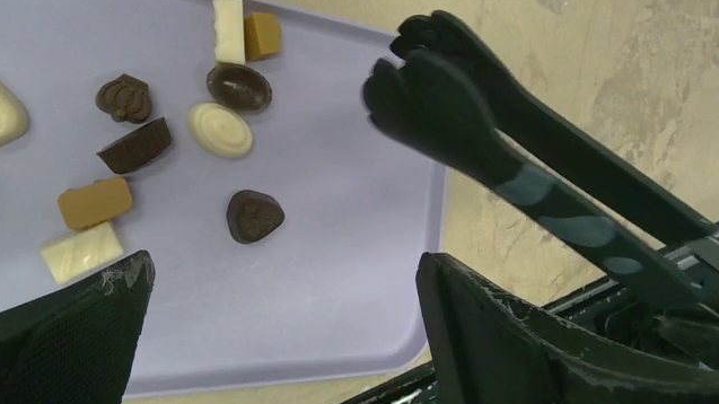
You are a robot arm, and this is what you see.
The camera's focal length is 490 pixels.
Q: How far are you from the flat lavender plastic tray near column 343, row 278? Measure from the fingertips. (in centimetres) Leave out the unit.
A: 17.0
